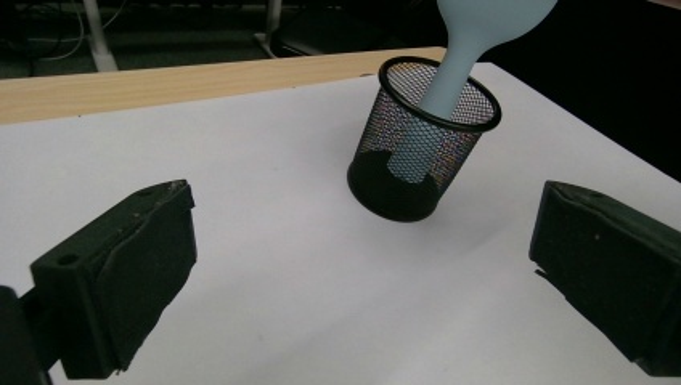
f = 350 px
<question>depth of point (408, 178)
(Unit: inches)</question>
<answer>10.0 inches</answer>
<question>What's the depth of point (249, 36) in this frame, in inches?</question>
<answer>72.9 inches</answer>
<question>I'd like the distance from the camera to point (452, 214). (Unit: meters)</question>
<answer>0.305 meters</answer>
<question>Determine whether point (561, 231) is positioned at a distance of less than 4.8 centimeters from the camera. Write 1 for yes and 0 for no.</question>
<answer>0</answer>
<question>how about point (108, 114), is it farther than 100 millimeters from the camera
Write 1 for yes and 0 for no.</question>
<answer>1</answer>
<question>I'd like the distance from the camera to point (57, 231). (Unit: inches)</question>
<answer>8.2 inches</answer>
